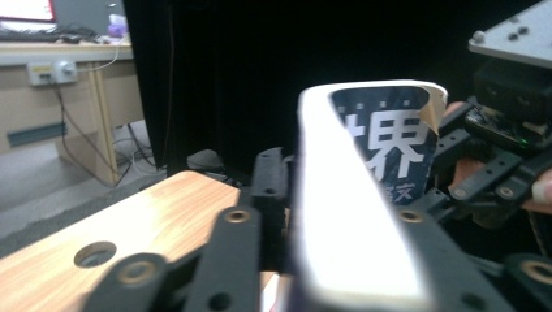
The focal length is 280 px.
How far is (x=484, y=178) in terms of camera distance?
0.547 ft

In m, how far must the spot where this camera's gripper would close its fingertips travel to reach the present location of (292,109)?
1.191

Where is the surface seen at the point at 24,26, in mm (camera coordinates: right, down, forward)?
(-1238, -635, 1376)

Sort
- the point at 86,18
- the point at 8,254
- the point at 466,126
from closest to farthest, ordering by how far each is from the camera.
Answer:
the point at 466,126, the point at 8,254, the point at 86,18

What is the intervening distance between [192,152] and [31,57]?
2.612 feet

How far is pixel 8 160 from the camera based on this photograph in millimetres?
1711

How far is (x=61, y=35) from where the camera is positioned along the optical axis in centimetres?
136.1

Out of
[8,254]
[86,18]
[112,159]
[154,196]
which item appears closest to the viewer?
[154,196]

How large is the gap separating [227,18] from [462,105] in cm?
133.3

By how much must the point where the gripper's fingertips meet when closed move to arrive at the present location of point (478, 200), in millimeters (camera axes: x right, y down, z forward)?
(108, 19, 49)

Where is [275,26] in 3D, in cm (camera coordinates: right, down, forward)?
(-0.7, -54.5, 118.4)

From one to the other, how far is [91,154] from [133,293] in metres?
1.747

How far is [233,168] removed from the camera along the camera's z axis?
1.663 m

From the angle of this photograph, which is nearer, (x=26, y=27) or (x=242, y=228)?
(x=242, y=228)

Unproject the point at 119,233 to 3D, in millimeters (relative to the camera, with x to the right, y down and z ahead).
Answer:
(-237, 116, 422)

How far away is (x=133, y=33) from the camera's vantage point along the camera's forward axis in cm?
121.7

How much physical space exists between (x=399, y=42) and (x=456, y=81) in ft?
0.705

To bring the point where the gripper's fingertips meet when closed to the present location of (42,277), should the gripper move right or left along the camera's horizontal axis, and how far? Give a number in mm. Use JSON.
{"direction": "left", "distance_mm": 297}

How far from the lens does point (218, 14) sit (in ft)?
4.449

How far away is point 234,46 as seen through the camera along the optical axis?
136.6 centimetres

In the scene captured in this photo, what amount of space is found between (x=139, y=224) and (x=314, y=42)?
36.59 inches

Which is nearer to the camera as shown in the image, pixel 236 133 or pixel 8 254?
pixel 8 254

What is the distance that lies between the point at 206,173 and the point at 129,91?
61.4 cm

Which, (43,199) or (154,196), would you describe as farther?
(43,199)

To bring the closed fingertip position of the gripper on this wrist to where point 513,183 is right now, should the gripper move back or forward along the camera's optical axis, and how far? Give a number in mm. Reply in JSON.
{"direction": "forward", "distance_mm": 46}

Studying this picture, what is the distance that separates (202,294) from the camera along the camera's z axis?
49 millimetres

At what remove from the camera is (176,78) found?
136.7cm
